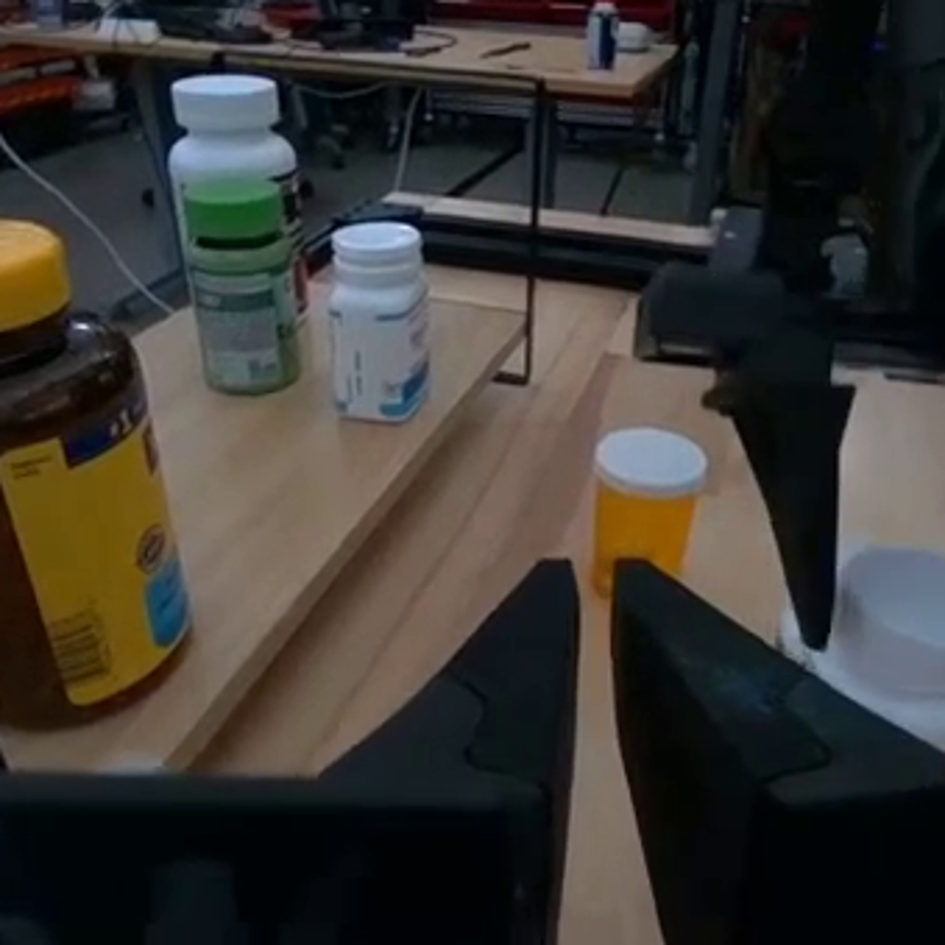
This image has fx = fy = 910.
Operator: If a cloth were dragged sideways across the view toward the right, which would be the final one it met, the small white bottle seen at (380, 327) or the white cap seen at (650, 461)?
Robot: the white cap
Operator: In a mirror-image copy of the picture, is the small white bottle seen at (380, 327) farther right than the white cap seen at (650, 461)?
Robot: yes
